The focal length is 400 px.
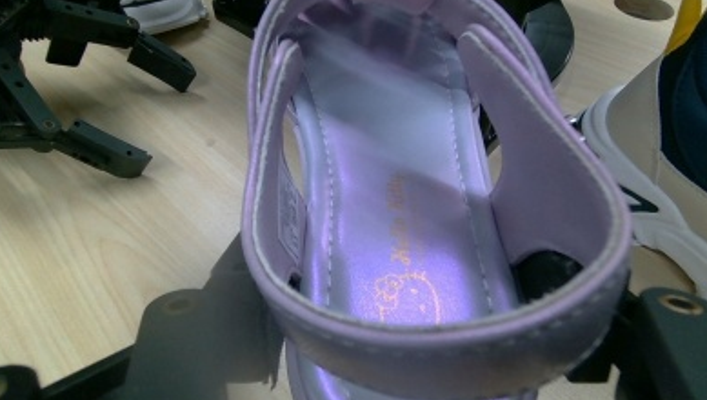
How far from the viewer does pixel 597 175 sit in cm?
6.3

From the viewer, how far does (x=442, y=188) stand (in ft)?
0.323

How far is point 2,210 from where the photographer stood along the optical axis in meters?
0.222

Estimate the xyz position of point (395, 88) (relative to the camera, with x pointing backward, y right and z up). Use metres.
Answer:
(-0.118, 0.013, 0.033)

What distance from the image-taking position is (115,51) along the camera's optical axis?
31.5 centimetres

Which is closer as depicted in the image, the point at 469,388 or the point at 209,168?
the point at 469,388

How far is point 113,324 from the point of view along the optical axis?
180 millimetres

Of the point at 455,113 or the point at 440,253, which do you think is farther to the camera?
the point at 455,113

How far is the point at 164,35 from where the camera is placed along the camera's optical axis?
0.328 meters

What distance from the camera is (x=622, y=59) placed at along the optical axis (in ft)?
0.979

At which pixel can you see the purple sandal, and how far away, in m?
[408,213], 0.095 m

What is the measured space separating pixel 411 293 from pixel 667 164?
0.506 feet

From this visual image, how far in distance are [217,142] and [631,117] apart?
0.228m

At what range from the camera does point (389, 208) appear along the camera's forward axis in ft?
0.316

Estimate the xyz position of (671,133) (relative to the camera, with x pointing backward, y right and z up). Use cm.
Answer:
(-16.3, 13.5, 2.8)

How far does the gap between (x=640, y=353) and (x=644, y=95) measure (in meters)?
0.162

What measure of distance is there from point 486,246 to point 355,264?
3.0cm

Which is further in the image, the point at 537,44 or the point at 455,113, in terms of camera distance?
the point at 537,44
